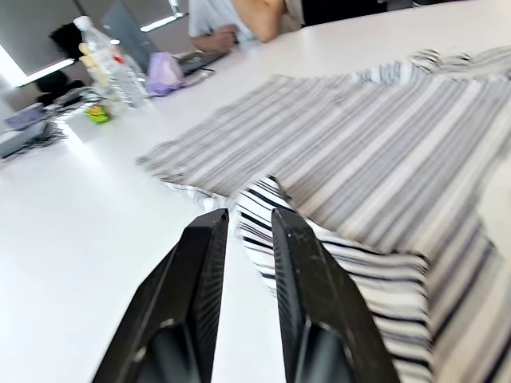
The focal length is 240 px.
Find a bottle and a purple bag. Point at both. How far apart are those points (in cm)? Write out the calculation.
Bottle: at (126, 80), depth: about 66.3 cm
Purple bag: at (165, 79), depth: about 70.5 cm
Offset across the image: about 9.4 cm
Depth offset = 70.5 - 66.3 = 4.2 cm
Total distance = sqrt(offset across the image^2 + depth offset^2) = sqrt(9.4^2 + 4.2^2) = 10.3 cm
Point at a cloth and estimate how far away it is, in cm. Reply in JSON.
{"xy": [382, 153], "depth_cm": 22.2}
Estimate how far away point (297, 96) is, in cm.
38.1
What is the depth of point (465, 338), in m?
0.109
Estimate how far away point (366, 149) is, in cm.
23.3
